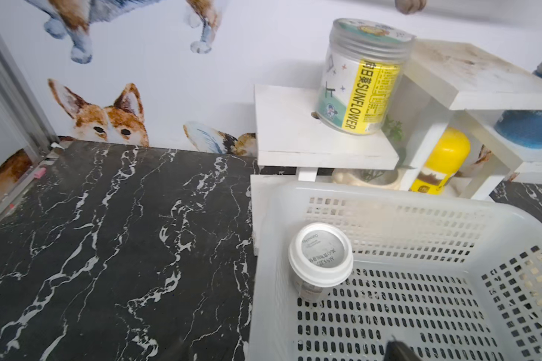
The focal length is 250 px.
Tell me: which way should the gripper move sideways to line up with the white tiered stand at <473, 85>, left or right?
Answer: right
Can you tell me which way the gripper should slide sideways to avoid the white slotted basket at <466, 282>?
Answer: left
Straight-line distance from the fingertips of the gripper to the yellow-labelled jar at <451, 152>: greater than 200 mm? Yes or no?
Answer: Yes
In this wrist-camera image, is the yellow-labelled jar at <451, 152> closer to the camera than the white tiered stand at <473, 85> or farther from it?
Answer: farther
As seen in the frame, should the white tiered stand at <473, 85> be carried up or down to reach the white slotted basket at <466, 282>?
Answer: down
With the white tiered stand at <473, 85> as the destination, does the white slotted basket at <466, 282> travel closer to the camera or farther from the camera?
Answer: closer
